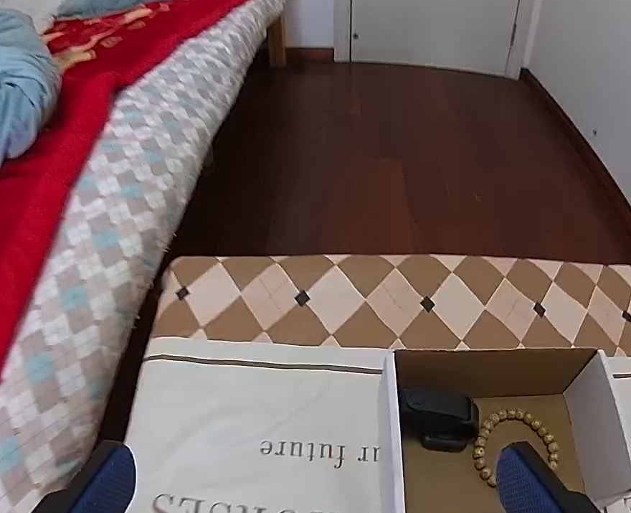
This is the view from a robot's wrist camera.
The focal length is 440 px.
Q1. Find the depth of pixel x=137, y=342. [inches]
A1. 19.4 in

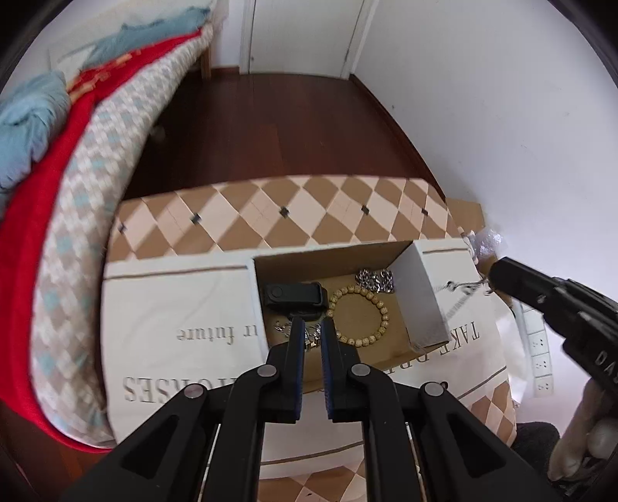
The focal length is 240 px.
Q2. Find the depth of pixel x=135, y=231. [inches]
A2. 10.4 in

